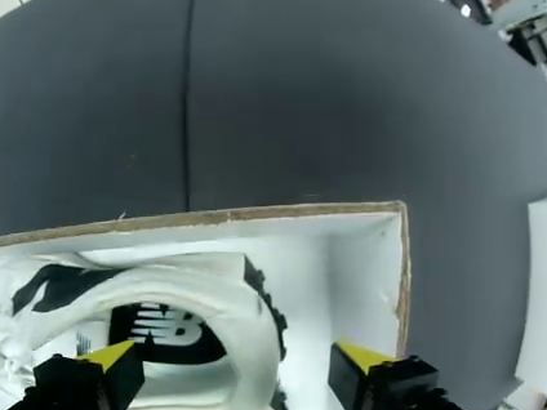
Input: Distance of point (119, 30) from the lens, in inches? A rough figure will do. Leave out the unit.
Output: 8
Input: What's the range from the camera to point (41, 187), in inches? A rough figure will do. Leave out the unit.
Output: 7
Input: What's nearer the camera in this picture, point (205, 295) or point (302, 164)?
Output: point (205, 295)
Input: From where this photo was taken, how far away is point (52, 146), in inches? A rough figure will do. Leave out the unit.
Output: 7
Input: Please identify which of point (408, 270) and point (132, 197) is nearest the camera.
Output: point (408, 270)
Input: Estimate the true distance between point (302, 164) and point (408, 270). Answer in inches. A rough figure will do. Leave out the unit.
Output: 5
